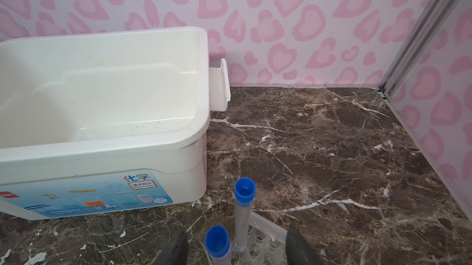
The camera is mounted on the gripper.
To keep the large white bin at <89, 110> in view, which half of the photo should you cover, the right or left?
Right
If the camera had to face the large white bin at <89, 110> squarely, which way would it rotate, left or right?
Left
